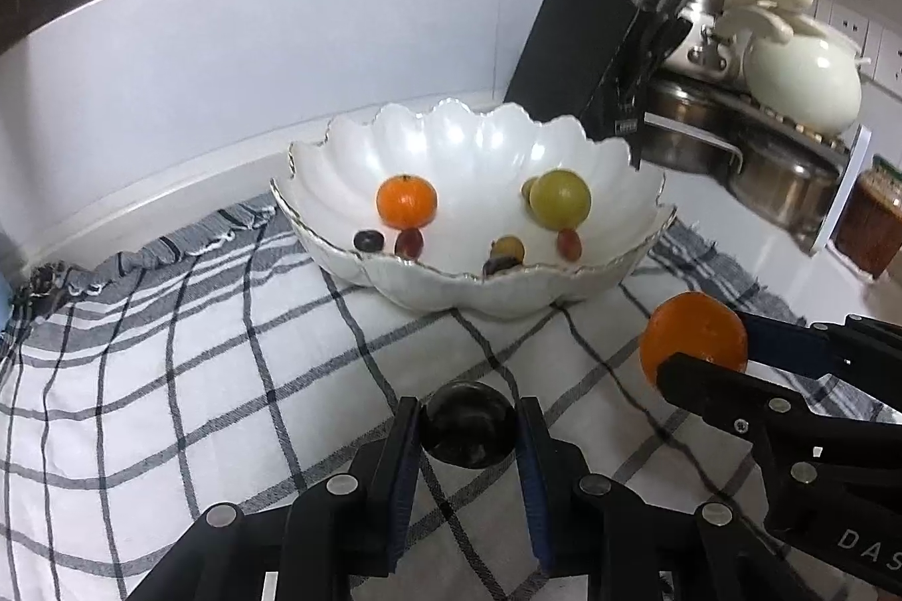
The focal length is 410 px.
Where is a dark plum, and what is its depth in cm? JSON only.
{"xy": [467, 425], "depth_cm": 11.0}
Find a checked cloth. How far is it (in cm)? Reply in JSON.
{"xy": [207, 385], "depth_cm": 20.3}
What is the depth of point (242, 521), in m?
0.07
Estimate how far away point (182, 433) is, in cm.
17.7
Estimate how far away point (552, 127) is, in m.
0.37
